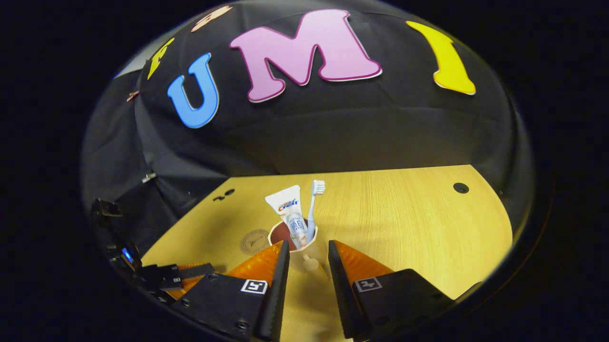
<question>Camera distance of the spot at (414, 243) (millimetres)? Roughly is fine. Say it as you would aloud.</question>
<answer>one hundred ninety-six millimetres</answer>
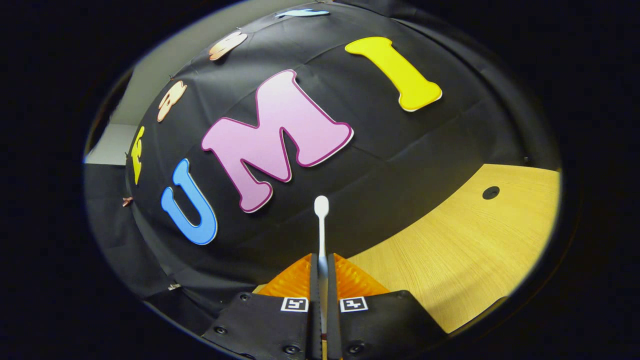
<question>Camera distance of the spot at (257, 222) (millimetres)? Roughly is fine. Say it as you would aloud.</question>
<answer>four hundred twenty-seven millimetres</answer>
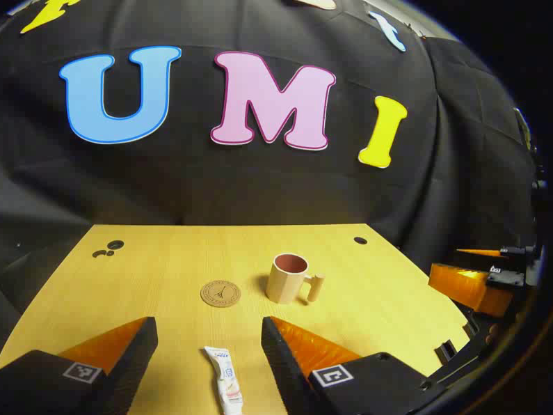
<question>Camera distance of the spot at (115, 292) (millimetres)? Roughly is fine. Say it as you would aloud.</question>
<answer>three hundred sixty-five millimetres</answer>
